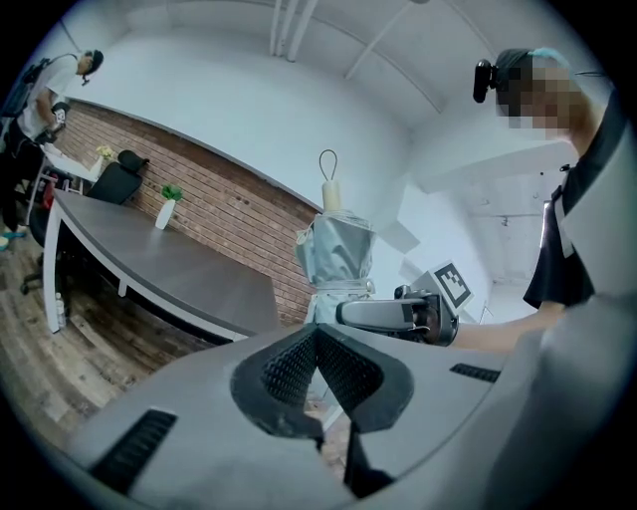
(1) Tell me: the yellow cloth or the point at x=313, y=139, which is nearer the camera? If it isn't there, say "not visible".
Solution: not visible
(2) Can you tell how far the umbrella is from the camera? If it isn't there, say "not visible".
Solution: 16.1 cm.
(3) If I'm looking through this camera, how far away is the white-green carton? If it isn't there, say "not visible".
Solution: not visible
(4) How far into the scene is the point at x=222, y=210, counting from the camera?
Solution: 102.7 cm.
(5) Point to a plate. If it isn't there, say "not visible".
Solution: not visible
